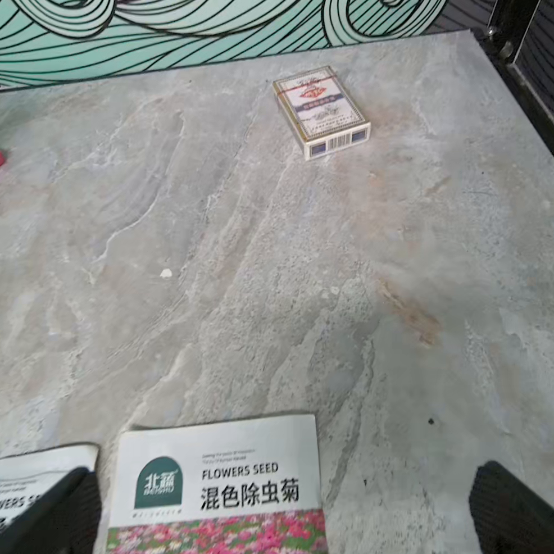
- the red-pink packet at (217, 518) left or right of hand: left
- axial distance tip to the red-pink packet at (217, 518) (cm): 6.1
